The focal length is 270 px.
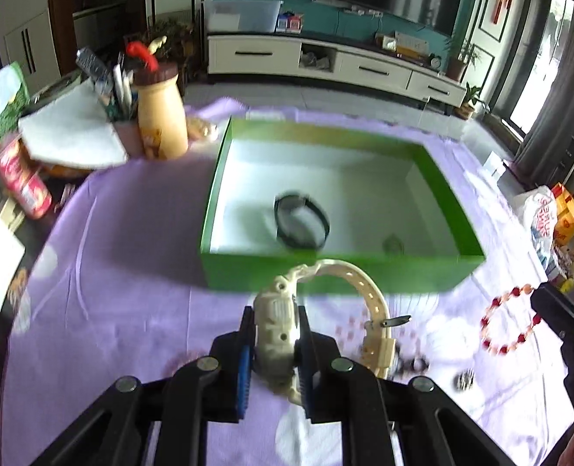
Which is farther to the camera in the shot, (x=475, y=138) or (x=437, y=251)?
(x=475, y=138)

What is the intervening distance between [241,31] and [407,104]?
4.509ft

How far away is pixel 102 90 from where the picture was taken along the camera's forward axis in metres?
0.304

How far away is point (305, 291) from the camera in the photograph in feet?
0.831

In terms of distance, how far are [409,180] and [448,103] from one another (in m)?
2.107

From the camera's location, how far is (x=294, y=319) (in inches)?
3.82

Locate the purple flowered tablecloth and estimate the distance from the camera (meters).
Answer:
[121, 309], 0.217 meters

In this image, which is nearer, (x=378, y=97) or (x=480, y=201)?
(x=480, y=201)

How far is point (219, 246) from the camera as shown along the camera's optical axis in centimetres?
27.8

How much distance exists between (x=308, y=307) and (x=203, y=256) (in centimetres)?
11.4

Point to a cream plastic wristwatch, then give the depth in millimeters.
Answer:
[278,339], 91 millimeters

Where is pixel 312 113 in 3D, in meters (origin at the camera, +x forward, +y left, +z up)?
(0.505, -0.055, 0.243)

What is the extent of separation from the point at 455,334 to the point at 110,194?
47.3 cm

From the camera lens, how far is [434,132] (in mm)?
1639

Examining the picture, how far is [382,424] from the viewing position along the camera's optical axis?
0.048m

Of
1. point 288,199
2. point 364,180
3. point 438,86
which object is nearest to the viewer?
point 288,199

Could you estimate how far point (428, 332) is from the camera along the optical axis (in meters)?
0.245

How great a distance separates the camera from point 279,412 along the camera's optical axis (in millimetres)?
184

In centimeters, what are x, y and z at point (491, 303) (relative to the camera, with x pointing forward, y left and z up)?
(27.4, -28.0, -9.1)
